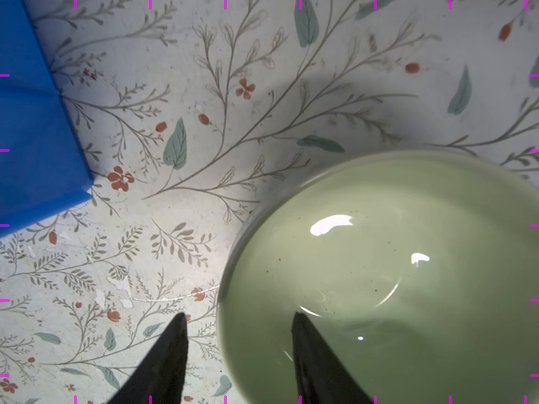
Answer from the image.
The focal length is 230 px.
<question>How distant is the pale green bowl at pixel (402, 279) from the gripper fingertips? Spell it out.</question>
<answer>One hundred eighteen millimetres</answer>
